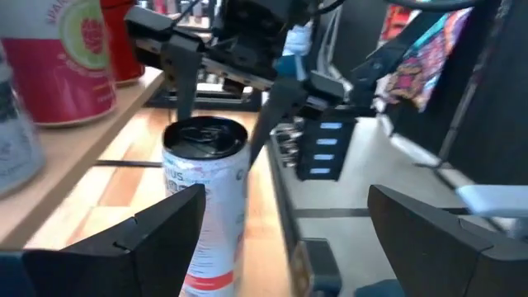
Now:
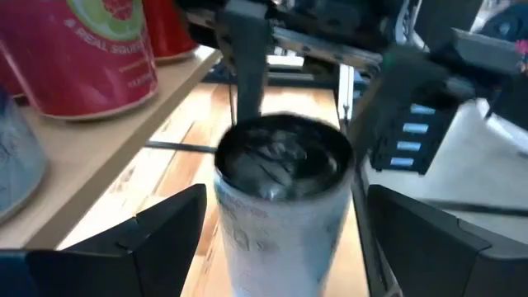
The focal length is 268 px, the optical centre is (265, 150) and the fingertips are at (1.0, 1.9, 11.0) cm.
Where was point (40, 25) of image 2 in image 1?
[39, 56]
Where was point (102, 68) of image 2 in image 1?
[77, 87]
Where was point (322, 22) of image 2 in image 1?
[235, 58]
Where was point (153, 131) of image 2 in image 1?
[112, 139]
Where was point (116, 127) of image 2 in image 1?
[87, 132]
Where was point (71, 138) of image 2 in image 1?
[54, 138]
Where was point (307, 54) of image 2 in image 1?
[226, 77]
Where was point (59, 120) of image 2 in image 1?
[42, 125]
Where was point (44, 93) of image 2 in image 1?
[33, 104]
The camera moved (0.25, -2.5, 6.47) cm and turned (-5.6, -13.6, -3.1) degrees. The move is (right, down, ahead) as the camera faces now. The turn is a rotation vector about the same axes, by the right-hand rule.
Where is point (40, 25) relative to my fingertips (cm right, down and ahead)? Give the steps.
Match in image 1: (39, 56)
Lens distortion: small
Corrected for the turn = (39, 56) rotated by (5.6, 13.6, 3.1) degrees = (130, 33)
Parallax in x = 130 − 40 = 90 px
Pixels from centre = 130 − 265 = -135 px
Depth = (focal length × move right − pixels from centre × move ahead) ÷ parallax = (268 × 0.25 − (-135) × 6.47) ÷ 90 = (67 − (-873.45)) ÷ 90 = 940.45 ÷ 90 = 10.4 cm
Right of the camera ≈ -8.9 cm
Down from the camera ≈ -4.9 cm
From the fingertips = (right, down, depth) − fingertips = (-8.9, -4.9, 10.4) − (1.0, 1.9, 11.0) = (-9.9, -6.8, -0.6) cm
Would the fingertips close on that exact spot? no
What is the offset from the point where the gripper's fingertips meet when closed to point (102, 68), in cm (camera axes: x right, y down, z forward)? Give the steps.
Match in image 1: (77, 87)
Lens distortion: small
Corrected for the turn = (77, 87) rotated by (5.6, 13.6, 3.1) degrees = (160, 60)
Parallax in x = 160 − 102 = 58 px
Pixels from centre = 160 − 265 = -105 px
Depth = (focal length × move right − pixels from centre × move ahead) ÷ parallax = (268 × 0.25 − (-105) × 6.47) ÷ 58 = (67 − (-679.35)) ÷ 58 = 746.35 ÷ 58 = 12.9 cm
Right of the camera = (x − centre x) × depth ÷ focal length = (102 − 265) × 12.9 ÷ 268 = -7.8 cm
Down from the camera = (y − centre y) × depth ÷ focal length = (68 − 150) × 12.9 ÷ 268 = -3.9 cm
From the fingertips = (right, down, depth) − fingertips = (-7.8, -3.9, 12.9) − (1.0, 1.9, 11.0) = (-8.8, -5.8, 1.9) cm
Would the fingertips close on that exact spot? no
